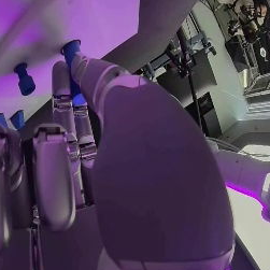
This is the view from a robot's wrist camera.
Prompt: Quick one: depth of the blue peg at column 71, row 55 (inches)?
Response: Around 4.3 inches

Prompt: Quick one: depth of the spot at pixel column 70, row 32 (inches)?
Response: Around 4.0 inches

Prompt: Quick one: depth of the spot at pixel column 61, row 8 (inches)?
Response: Around 2.8 inches

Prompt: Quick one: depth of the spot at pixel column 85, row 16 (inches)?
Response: Around 3.8 inches

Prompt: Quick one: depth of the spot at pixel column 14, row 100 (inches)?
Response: Around 4.9 inches

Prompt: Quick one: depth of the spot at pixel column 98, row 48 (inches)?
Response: Around 6.7 inches

